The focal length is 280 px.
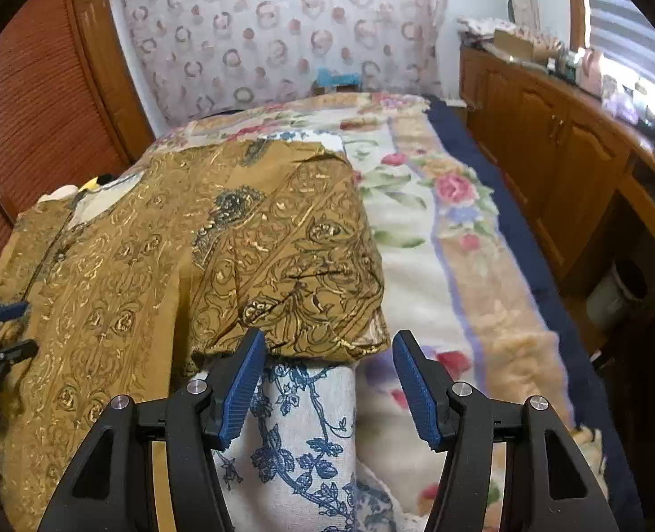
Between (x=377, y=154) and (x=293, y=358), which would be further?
(x=377, y=154)

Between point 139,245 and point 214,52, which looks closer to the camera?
point 139,245

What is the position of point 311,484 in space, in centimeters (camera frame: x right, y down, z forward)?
(-0.7, 9.4, 9.2)

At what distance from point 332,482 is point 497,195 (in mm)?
712

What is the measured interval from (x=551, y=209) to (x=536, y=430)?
1.251 m

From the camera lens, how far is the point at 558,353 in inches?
12.27

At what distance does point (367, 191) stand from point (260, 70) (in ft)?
5.280

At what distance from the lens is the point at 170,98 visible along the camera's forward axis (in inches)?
64.36

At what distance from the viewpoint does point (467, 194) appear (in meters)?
0.600

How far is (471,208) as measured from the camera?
567mm

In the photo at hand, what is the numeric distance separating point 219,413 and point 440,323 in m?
0.397

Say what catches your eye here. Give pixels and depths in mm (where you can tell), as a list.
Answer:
- wooden cabinet (560,153)
- floral blanket (452,189): 616 mm
- bed (426,243): 516 mm

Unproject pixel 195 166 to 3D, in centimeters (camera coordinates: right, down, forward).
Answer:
(-15.0, -11.2, 27.4)

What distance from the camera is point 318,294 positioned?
14.4cm

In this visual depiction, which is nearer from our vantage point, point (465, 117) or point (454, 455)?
point (454, 455)

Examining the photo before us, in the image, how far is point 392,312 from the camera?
42.9cm

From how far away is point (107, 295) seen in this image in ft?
0.569

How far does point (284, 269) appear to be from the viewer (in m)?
0.155
